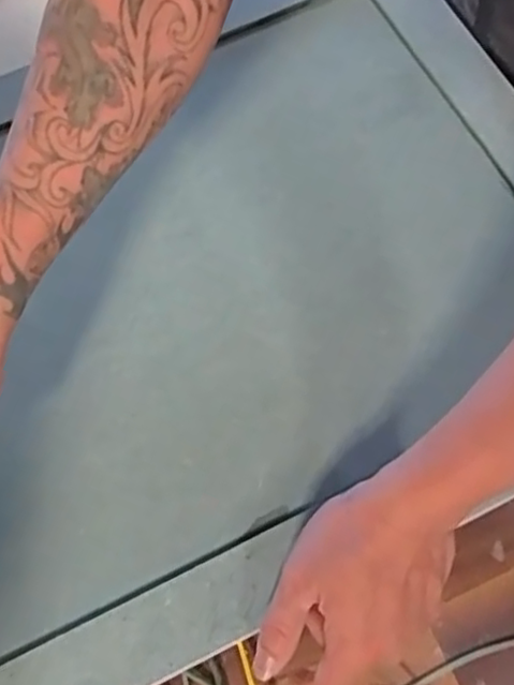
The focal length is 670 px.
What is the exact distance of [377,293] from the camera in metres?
0.495

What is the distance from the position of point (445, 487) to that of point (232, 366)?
0.567ft

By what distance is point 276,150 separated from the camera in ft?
1.722

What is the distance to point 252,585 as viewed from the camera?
1.419ft

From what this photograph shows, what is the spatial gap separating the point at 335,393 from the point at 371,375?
29 mm

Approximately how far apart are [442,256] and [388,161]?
9.0 cm

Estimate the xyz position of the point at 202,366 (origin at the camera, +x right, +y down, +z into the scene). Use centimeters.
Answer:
(-3.9, 1.5, 47.6)

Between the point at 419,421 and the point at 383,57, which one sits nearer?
the point at 419,421

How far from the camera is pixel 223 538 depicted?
0.442 meters

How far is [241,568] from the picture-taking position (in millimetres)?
435

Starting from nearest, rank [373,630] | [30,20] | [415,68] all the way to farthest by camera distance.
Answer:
[373,630] < [415,68] < [30,20]

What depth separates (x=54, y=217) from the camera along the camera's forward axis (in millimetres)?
363

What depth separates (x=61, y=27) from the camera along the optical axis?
1.109 ft

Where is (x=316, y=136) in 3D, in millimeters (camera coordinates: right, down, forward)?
(47, -168, 530)

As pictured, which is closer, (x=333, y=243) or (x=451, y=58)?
(x=333, y=243)

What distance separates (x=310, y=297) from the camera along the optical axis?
491 millimetres

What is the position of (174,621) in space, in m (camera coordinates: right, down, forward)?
(-0.052, 0.171, 0.424)

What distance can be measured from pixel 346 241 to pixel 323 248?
0.018m

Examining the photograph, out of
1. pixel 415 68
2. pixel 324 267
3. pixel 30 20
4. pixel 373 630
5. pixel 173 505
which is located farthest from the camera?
pixel 30 20

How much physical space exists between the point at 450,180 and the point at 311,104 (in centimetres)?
12.7

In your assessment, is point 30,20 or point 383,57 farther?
point 30,20

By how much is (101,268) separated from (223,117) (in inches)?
6.31

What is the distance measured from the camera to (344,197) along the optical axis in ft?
1.701
